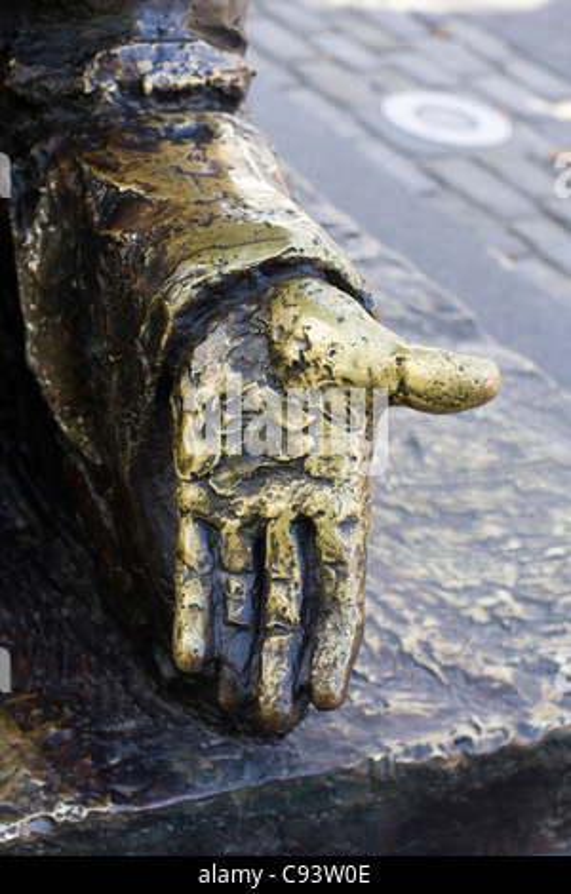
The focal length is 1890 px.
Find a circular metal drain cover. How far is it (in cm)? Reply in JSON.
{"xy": [446, 118], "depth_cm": 356.6}
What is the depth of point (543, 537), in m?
1.90
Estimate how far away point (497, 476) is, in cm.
198.9
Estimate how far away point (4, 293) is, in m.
1.63
